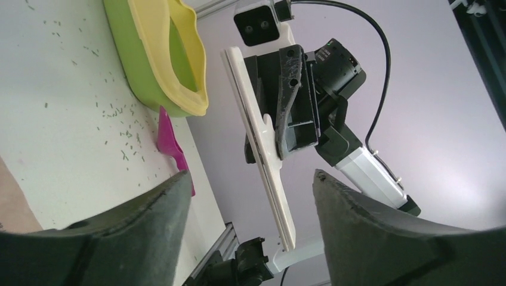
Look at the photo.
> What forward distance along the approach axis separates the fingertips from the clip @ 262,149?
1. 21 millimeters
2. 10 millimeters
1
